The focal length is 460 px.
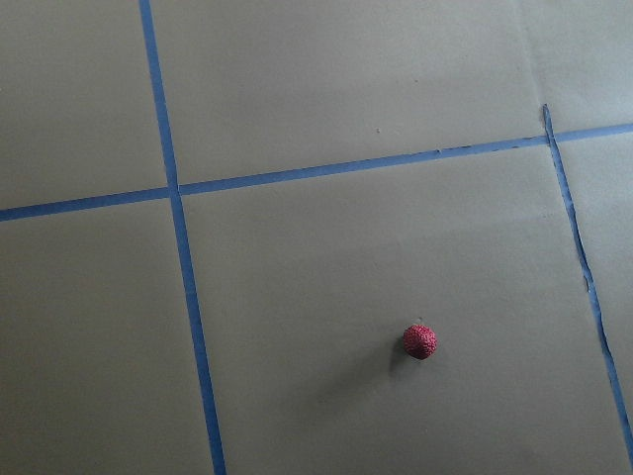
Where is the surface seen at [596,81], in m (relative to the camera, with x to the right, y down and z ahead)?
(0.319, -0.181, 0.523)

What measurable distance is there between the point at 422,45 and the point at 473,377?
344mm

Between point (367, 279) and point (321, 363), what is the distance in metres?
0.09

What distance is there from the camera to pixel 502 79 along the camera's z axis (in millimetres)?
500

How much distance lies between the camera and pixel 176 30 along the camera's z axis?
44.1 cm

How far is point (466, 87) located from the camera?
490 mm

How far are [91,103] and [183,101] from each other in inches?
3.18

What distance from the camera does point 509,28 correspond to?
1.678 feet

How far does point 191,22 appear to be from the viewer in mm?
445

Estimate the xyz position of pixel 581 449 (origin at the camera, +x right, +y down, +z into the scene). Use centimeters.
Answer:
(26.0, 20.6, 45.0)

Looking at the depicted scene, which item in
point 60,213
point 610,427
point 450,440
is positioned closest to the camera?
point 60,213

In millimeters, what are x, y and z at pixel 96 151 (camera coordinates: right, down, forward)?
(-197, -79, 410)

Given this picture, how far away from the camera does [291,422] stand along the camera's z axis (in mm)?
405

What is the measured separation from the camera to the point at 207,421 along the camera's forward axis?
39.3 cm

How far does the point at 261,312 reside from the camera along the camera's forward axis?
0.41 metres

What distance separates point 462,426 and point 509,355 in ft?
0.27

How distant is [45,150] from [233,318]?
8.71 inches

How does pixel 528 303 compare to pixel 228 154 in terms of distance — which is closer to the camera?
pixel 228 154

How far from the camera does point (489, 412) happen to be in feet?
1.44

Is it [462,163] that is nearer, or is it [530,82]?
[462,163]

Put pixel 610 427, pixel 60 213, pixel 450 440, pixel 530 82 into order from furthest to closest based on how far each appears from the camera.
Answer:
pixel 530 82
pixel 610 427
pixel 450 440
pixel 60 213

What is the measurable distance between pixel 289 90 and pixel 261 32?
0.215ft
